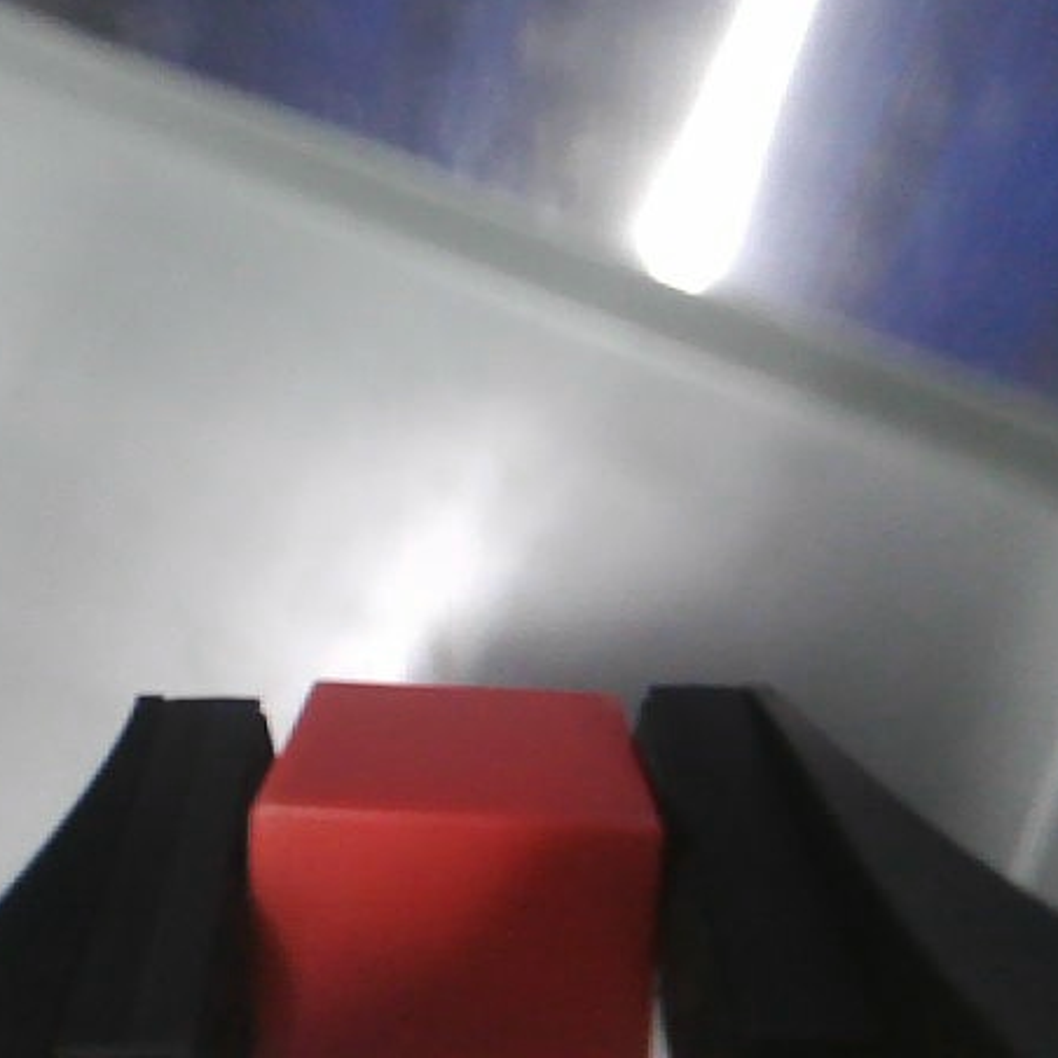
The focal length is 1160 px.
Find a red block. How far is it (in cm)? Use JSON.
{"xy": [455, 841], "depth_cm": 9.1}
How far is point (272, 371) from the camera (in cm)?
22.5
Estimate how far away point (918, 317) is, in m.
0.207
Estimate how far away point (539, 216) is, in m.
0.219
